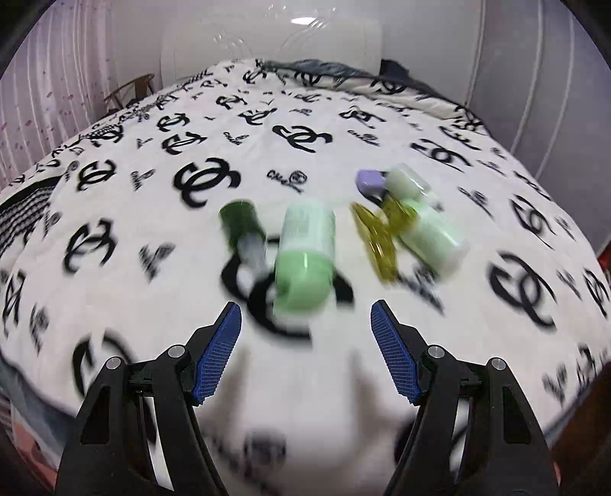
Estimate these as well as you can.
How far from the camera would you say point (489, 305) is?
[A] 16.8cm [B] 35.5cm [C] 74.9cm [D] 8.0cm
[A]
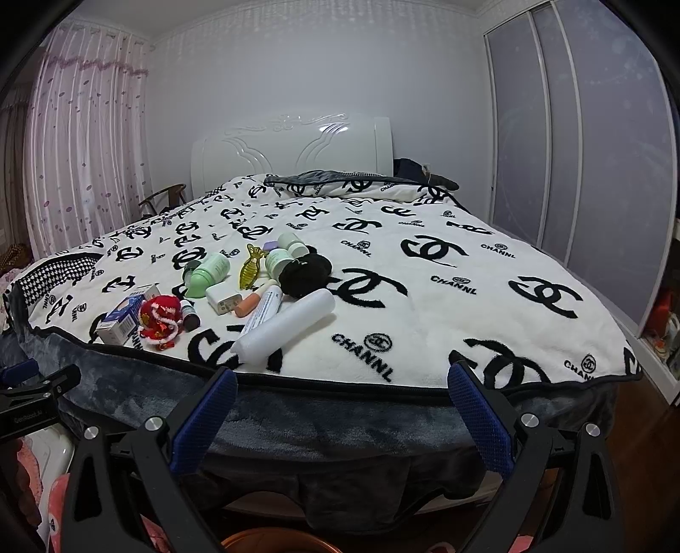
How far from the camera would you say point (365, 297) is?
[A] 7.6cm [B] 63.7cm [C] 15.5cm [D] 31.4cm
[D]
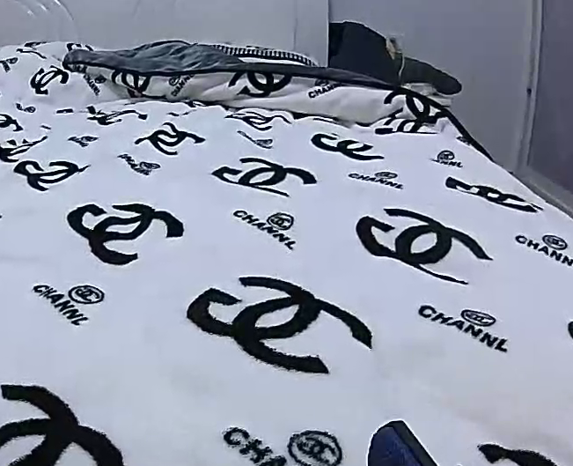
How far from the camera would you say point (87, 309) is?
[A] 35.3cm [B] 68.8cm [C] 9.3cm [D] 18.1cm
[A]
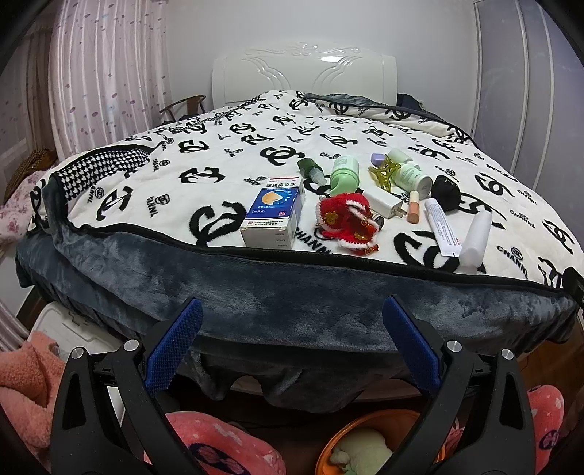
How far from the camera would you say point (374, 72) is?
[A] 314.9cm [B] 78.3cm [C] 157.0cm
[C]
